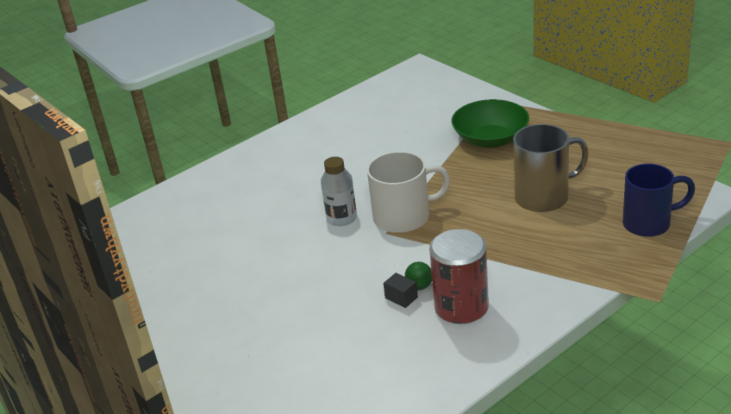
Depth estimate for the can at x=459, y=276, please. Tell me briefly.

About 1.3 meters.

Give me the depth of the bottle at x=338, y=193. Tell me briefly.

Depth: 1.5 meters.

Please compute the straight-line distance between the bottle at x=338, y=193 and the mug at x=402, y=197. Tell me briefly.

Looks like 0.1 meters.

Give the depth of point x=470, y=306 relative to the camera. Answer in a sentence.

I'd estimate 1.3 meters.

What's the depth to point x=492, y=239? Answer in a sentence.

It's roughly 1.5 meters from the lens.

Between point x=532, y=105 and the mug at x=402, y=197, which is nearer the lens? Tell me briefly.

The mug at x=402, y=197, I think.

